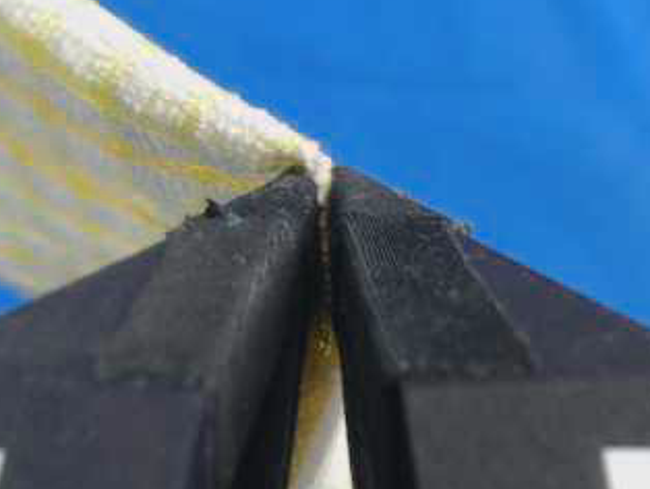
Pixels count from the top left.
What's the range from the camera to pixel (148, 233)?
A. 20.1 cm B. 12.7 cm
A. 20.1 cm
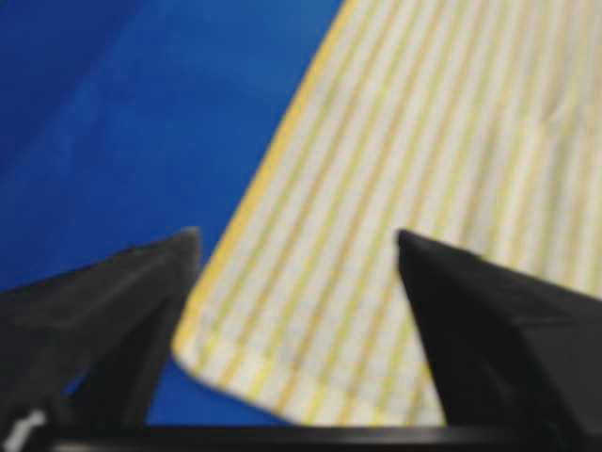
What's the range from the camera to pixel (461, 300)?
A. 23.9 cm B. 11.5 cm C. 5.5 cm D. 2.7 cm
B. 11.5 cm
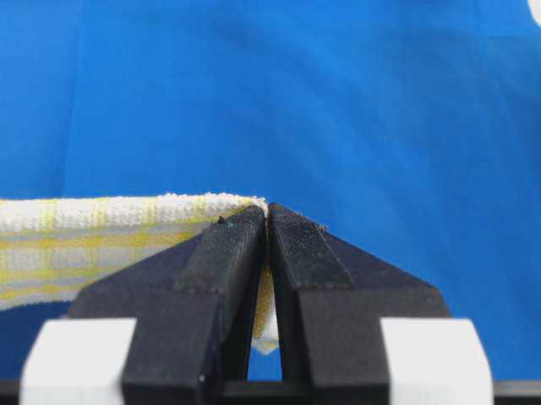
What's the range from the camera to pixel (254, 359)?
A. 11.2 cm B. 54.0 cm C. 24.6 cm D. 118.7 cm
C. 24.6 cm
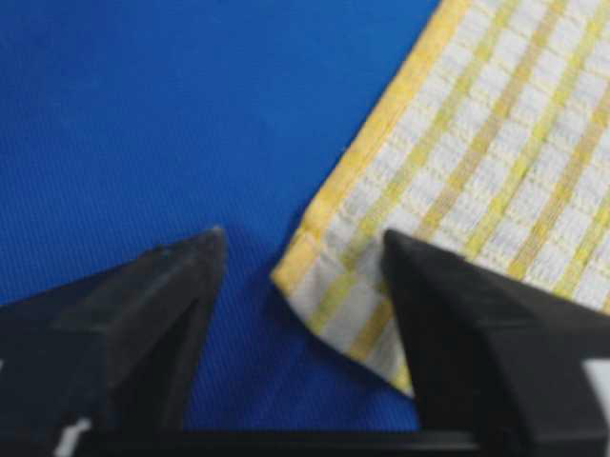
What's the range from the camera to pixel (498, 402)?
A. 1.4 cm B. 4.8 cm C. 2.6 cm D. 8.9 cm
D. 8.9 cm
